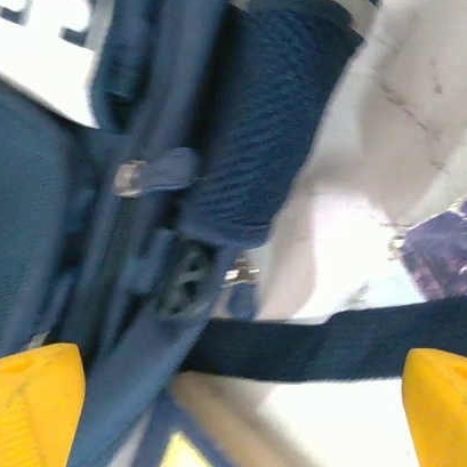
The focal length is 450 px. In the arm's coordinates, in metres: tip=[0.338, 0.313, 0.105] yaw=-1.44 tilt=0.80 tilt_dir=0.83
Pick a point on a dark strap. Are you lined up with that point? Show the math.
Dark strap: pixel (355, 341)
Where the gripper would land if lowered straight down: (357, 330)
Gap right in the picture ~ -0.001 m
Gap up in the picture ~ -0.003 m
Picture right, in the arm's axes = (cos(yaw), sin(yaw)) = (cos(-1.44), sin(-1.44)) = (0.130, -0.991)
Picture up, in the arm's axes = (-sin(yaw), cos(yaw)) = (0.991, 0.130)
Move = gap right * picture right + gap up * picture up = -0.001 * (0.130, -0.991) + (-0.003) * (0.991, 0.130) = (-0.003, 0.001) m
Goal = tip + move = (0.338, 0.313) + (-0.003, 0.001) = (0.335, 0.314) m
Length of the move = sqrt((-0.003)**2 + 0.001**2) = 0.003 m
Lined up (within 0.02 m)? 0.003 < 0.02, so yes
